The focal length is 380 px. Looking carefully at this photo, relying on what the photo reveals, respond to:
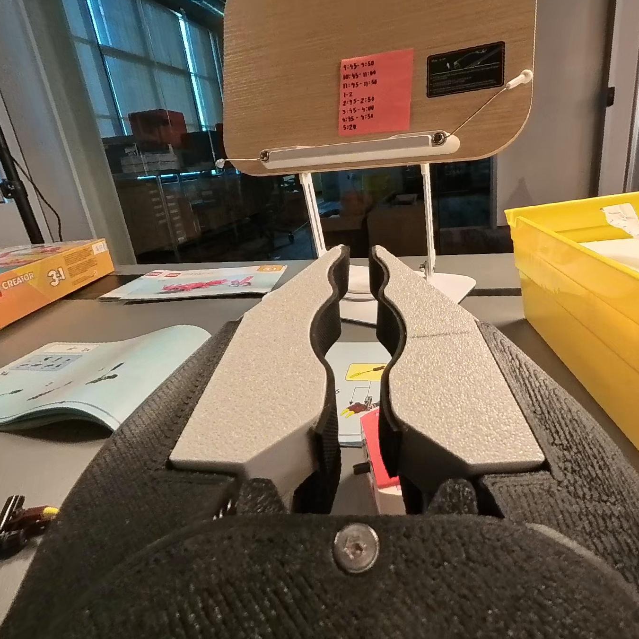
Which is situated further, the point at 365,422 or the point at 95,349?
the point at 95,349

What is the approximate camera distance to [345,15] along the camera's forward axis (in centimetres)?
36.4

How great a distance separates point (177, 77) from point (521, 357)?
5831mm

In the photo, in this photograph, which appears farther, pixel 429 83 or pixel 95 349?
pixel 95 349

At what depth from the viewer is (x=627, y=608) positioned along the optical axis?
0.045m

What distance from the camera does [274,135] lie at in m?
0.422

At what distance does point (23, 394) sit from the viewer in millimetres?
339

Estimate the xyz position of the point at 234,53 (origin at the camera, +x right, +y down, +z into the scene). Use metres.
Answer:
(-0.098, -0.316, 0.432)

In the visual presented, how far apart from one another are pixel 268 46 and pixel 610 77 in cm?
397.0

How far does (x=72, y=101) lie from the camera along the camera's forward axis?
10.310 feet

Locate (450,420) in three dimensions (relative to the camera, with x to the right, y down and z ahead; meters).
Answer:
(0.025, 0.018, 0.071)

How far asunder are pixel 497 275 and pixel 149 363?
39.3 centimetres

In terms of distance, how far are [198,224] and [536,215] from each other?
4.298 meters

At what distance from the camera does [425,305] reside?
0.324 ft

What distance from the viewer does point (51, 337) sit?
45.1 cm

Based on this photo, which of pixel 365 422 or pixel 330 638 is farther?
pixel 365 422

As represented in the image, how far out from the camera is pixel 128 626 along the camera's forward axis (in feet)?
0.164

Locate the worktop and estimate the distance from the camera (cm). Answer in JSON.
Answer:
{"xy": [181, 313], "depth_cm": 47.1}
